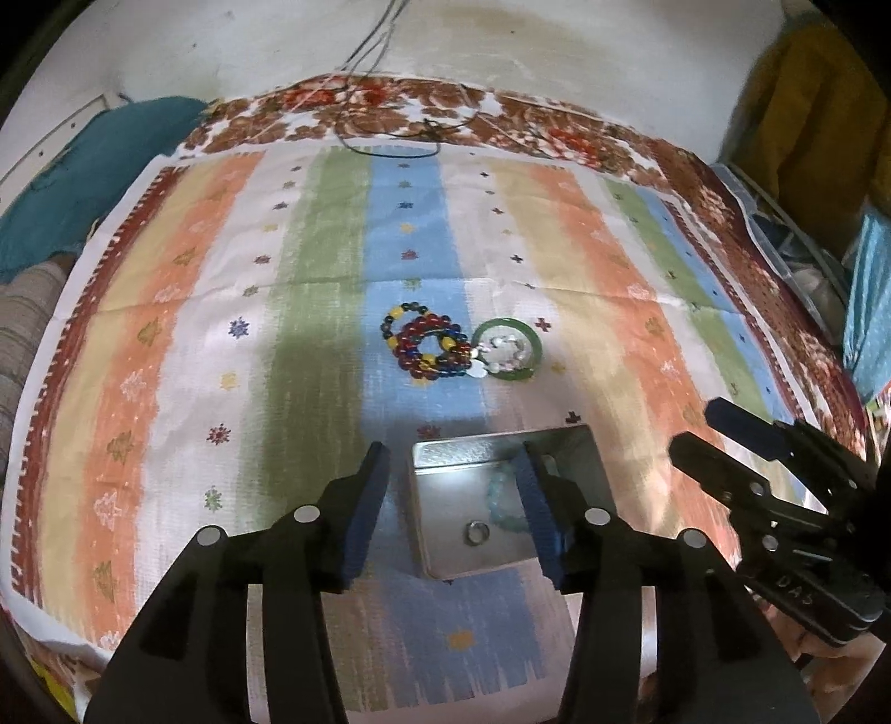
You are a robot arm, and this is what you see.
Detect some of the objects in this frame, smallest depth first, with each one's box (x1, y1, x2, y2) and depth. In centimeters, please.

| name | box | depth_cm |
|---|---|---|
| silver ring | [464, 521, 490, 547] | 25.0 |
| metal tray | [410, 425, 615, 580] | 27.0 |
| red bead bracelet | [380, 302, 471, 380] | 33.3 |
| green jade bangle | [471, 317, 542, 381] | 33.9 |

